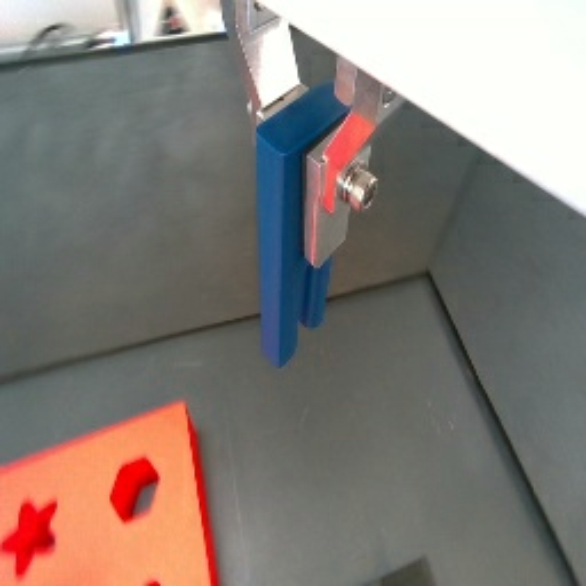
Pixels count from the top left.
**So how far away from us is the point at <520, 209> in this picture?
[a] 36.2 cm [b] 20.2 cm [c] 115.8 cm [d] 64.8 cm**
[a] 36.2 cm

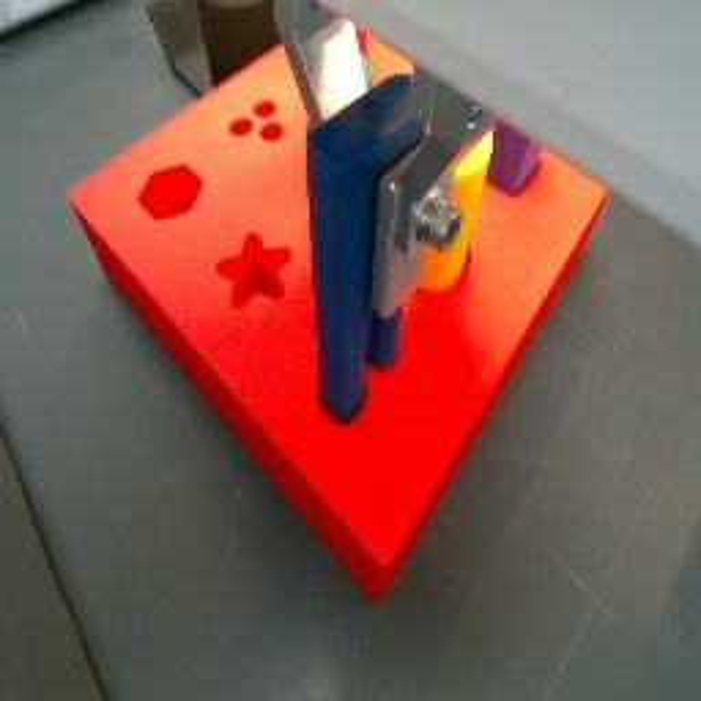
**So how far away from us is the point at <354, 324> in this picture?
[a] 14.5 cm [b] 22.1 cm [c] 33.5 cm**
[a] 14.5 cm

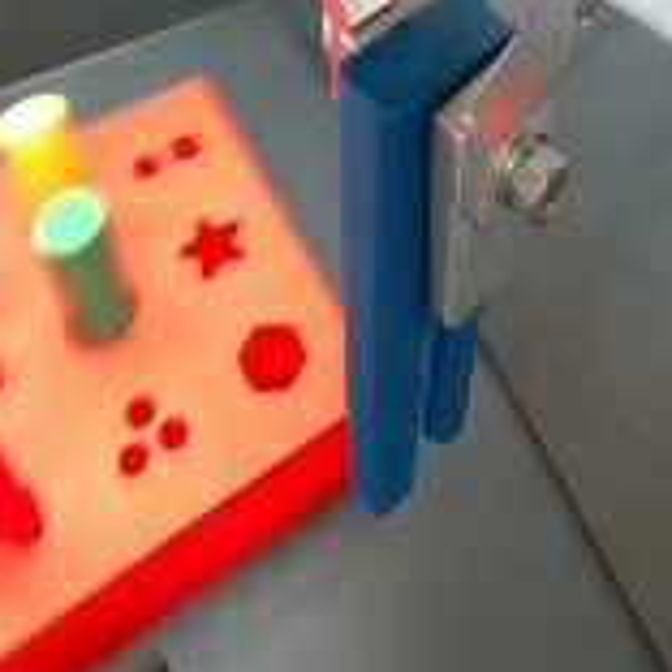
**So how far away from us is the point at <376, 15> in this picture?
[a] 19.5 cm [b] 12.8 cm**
[b] 12.8 cm

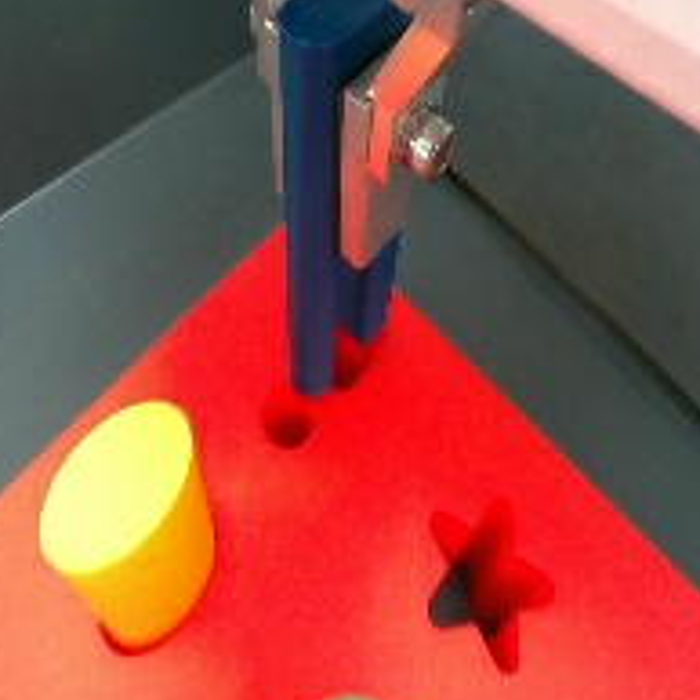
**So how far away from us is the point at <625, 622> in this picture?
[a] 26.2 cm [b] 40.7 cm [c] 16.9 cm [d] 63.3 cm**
[c] 16.9 cm

